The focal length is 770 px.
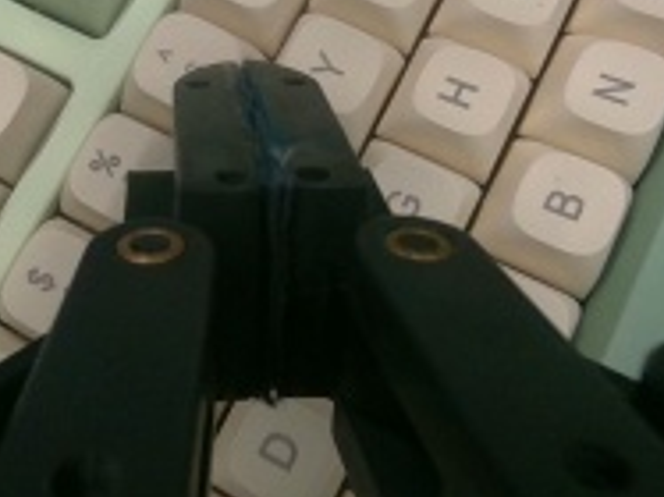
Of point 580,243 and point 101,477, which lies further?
point 580,243

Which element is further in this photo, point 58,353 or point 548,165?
point 548,165

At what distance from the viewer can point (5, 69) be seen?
109mm

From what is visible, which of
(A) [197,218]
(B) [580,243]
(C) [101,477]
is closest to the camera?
(C) [101,477]

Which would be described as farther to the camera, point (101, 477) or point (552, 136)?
point (552, 136)

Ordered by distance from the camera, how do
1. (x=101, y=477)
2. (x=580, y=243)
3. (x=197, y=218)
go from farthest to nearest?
(x=580, y=243)
(x=197, y=218)
(x=101, y=477)

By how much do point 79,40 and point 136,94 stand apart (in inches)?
0.73

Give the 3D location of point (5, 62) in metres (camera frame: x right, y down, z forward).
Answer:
(-0.050, -0.028, 0.109)

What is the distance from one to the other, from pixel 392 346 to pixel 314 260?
1.6 cm

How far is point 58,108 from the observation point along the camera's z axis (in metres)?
0.12

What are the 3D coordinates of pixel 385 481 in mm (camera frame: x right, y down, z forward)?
(5, 22, 79)

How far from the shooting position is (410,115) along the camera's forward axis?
0.375 ft

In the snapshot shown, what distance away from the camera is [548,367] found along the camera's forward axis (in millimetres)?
66

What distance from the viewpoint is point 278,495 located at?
0.10 meters

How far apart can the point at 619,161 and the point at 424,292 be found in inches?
2.17

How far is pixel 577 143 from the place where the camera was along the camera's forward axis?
0.12m

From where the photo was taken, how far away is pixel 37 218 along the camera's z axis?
0.11m

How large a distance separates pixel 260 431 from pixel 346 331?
26mm

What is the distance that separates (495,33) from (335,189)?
50 millimetres

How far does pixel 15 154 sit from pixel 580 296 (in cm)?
8.4

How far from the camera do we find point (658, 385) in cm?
7.0

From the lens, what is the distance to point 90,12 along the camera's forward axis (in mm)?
116

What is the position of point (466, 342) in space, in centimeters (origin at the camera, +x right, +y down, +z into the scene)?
(1.1, 0.8, 6.7)
